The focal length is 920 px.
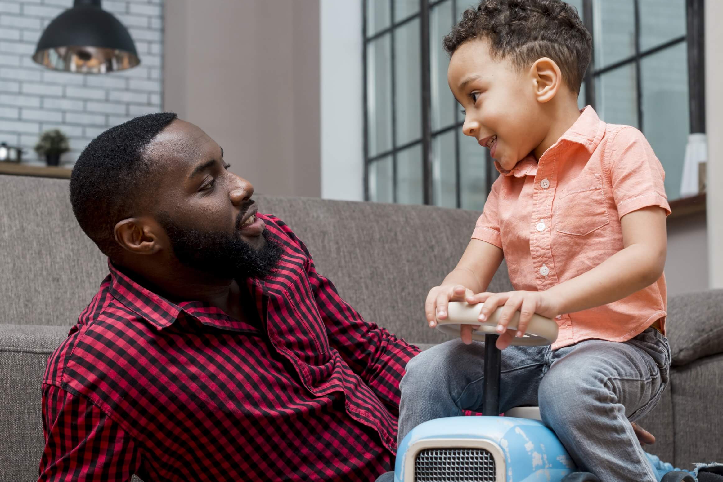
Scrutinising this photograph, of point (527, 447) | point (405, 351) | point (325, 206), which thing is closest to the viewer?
point (527, 447)

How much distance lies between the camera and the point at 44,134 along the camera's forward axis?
5.37 metres

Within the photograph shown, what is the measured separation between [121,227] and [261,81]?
4.34 meters

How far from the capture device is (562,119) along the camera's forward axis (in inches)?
48.6

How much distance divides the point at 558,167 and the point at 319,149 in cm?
412

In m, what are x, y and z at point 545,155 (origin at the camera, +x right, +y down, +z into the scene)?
(0.24, -0.11, 1.21)

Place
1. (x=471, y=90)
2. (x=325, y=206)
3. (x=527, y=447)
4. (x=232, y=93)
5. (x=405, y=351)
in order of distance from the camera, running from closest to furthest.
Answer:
(x=527, y=447)
(x=471, y=90)
(x=405, y=351)
(x=325, y=206)
(x=232, y=93)

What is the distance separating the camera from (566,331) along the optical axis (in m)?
1.23

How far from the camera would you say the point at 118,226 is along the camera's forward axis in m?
1.31

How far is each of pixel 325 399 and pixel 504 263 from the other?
1234mm

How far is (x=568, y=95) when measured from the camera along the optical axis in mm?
1241

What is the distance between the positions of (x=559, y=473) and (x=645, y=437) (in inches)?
11.2

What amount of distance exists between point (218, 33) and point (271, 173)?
886 mm

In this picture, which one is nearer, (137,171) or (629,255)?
(629,255)

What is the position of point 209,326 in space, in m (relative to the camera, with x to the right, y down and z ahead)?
(-0.21, 0.12, 1.29)

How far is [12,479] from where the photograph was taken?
1504 millimetres

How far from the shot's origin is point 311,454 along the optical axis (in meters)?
1.32

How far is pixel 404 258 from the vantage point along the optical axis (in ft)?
7.74

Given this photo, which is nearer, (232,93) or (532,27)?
(532,27)

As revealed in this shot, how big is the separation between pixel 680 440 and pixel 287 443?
1.01 metres

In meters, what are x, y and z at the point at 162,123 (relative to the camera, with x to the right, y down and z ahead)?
(-0.29, -0.17, 1.36)

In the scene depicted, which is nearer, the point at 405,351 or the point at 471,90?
the point at 471,90

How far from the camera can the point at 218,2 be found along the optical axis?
18.0 feet
